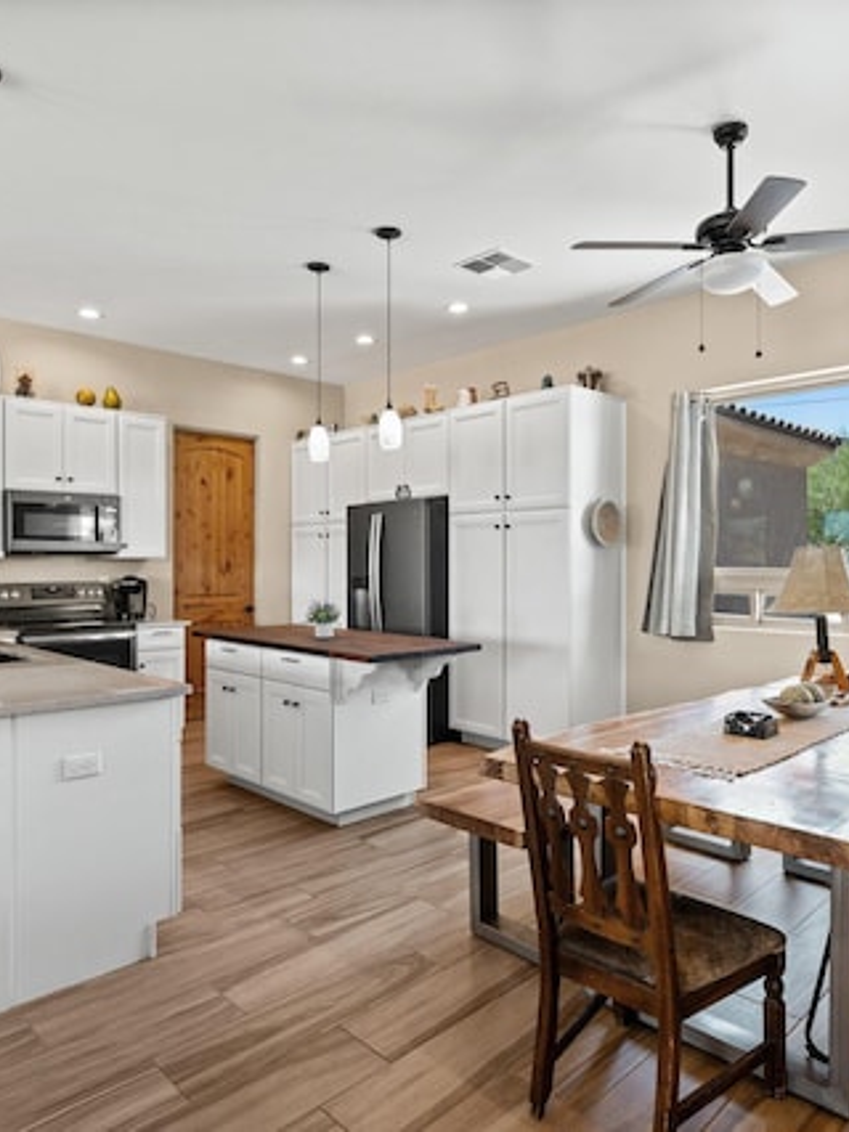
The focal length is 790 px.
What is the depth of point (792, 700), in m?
2.72
